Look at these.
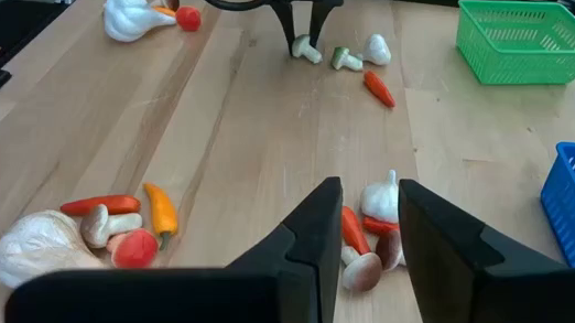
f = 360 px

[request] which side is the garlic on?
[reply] Right.
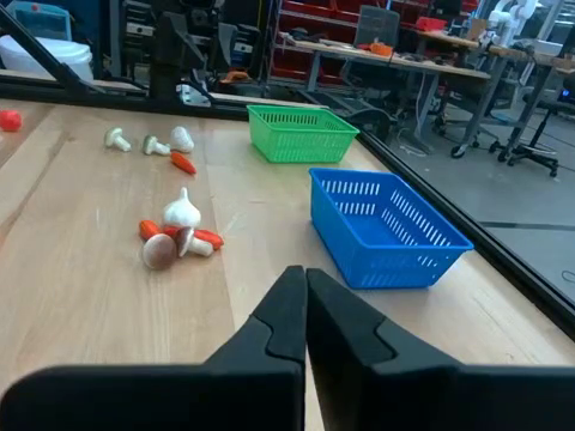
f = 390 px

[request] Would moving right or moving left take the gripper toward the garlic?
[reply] Left.
